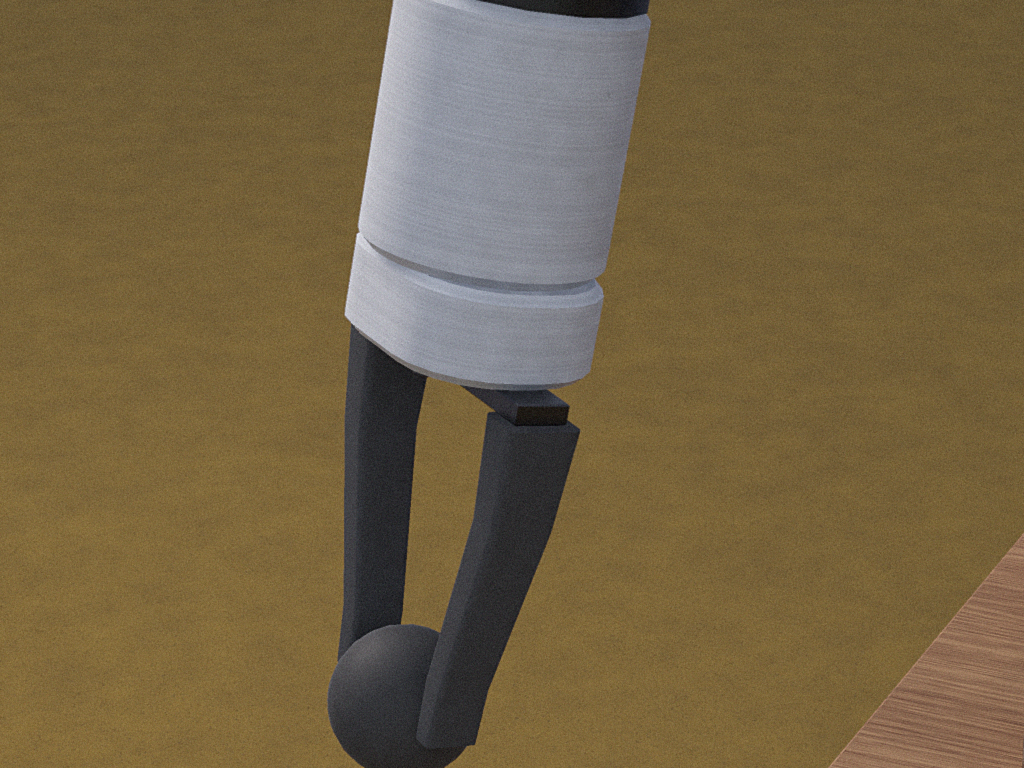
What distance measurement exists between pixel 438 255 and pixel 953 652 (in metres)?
0.543

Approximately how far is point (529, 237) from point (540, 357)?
0.105ft

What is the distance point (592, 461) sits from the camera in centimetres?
329.3

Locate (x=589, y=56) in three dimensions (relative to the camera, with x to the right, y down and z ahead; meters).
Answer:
(0.019, -0.082, 0.735)

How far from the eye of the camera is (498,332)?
748 millimetres

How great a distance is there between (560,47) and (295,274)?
319.6cm

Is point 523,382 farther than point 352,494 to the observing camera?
No

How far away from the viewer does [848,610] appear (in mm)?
2924

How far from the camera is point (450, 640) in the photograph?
777 millimetres

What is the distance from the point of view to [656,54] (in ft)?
16.318

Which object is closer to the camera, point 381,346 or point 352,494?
point 381,346

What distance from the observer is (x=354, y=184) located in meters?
4.291

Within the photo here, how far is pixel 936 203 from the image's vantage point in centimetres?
417.6

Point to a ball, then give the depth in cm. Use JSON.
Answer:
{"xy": [385, 699], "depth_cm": 79.7}

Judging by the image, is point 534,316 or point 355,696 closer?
point 534,316

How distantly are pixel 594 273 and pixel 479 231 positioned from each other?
38mm

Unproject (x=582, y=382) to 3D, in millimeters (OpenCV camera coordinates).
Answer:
(84, -2, 3525)

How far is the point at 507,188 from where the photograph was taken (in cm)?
74.0
